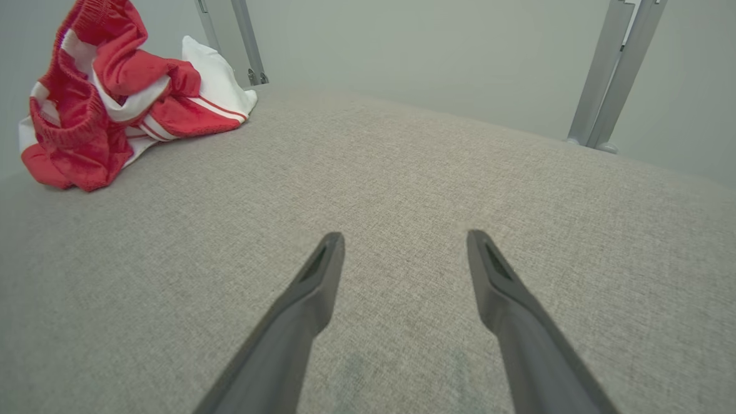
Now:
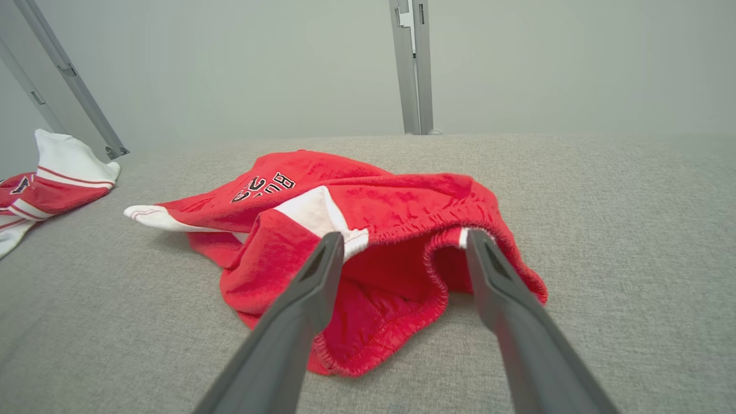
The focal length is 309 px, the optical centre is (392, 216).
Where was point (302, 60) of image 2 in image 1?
[475, 19]
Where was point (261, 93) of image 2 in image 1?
[412, 48]
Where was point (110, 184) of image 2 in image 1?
[242, 117]
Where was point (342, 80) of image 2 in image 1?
[515, 52]
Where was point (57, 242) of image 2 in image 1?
[172, 173]
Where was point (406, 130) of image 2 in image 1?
[570, 135]
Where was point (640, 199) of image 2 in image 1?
out of view
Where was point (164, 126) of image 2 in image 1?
[304, 61]
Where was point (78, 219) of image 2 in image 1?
[200, 151]
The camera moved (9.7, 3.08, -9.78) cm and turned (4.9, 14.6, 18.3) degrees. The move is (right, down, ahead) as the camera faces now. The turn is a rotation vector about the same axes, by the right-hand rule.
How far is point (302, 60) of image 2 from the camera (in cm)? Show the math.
In image 1: (475, 19)
Lens distortion: small
With the camera's turn undone = (475, 19) rotated by (-4.9, -14.6, -18.3) degrees = (336, 53)
Shift in x = 336 - 302 = 34 px
Pixels from centre = 336 - 392 = -56 px
Depth = (focal length * move right - pixels from centre * move ahead) / shift = (309 * 9.7 - (-56) * (-9.78)) / 34 = (2997.3 - 547.68) / 34 = 2449.62 / 34 = 72.0 cm
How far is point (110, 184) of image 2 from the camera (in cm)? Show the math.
In image 1: (242, 117)
Lens distortion: too large to triangulate
Depth by eye: about 40.3 cm
